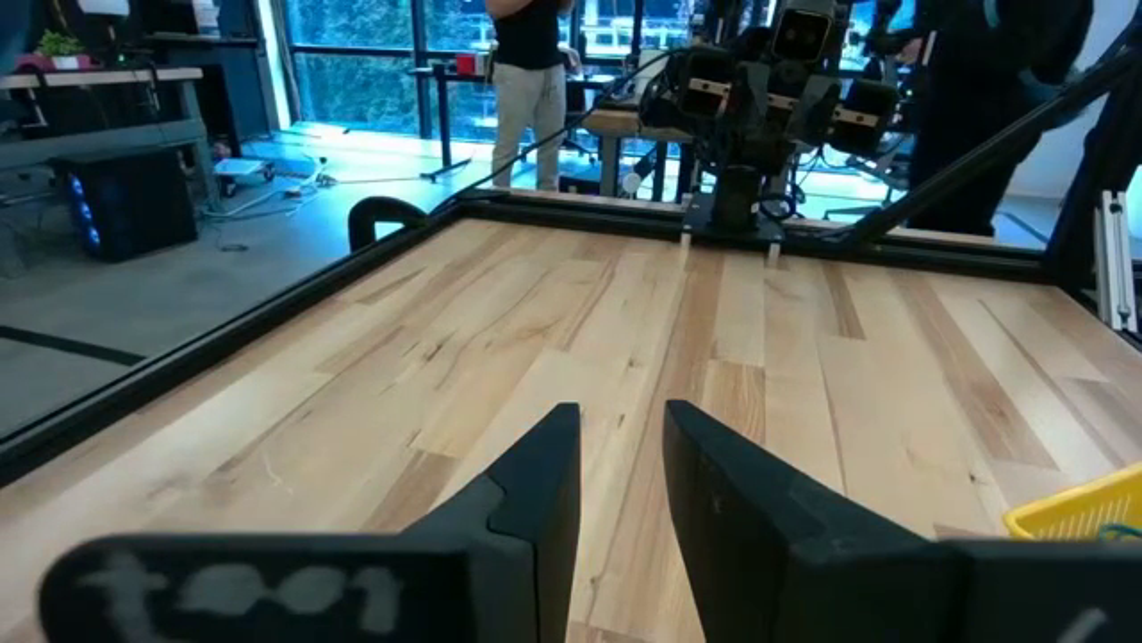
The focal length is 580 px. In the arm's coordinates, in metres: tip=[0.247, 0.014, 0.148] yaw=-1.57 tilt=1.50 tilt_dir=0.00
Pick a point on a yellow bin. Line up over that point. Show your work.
Yellow bin: pixel (1064, 517)
Going straight down, the gripper lands: below the picture
Gap right in the picture ≈ 0.205 m
Gap up in the picture ≈ 0.100 m
Picture right, in the arm's axes = (cos(yaw), sin(yaw)) = (cos(-1.57), sin(-1.57)) = (0.001, -1.000)
Picture up, in the arm's axes = (-sin(yaw), cos(yaw)) = (1.000, 0.001)
Move = gap right * picture right + gap up * picture up = 0.205 * (0.001, -1.000) + 0.100 * (1.000, 0.001) = (0.100, -0.205) m
New position = tip + move = (0.247, 0.014) + (0.100, -0.205) = (0.347, -0.191) m
Length of the move = sqrt(0.100^2 + (-0.205)^2) = 0.228 m
Lined up before the move (within 0.02 m)? 0.228 >= 0.02, so no
